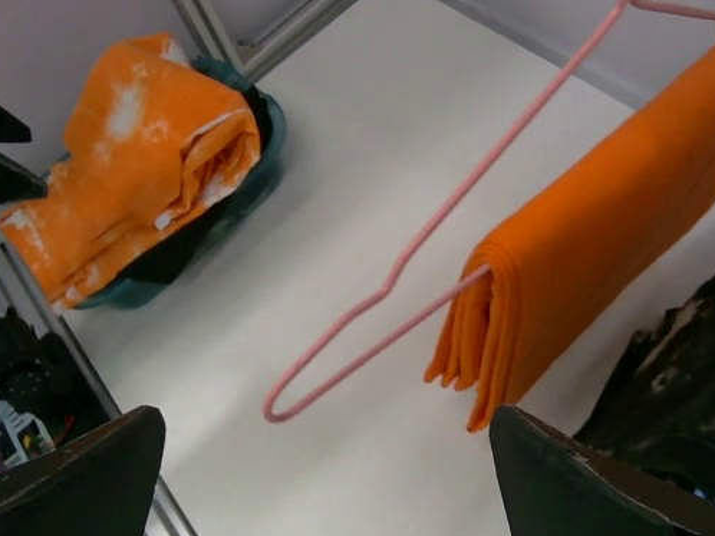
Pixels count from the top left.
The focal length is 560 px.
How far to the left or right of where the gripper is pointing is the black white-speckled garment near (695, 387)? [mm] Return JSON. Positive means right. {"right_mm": 194}
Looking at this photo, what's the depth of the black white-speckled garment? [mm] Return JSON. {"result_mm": 298}
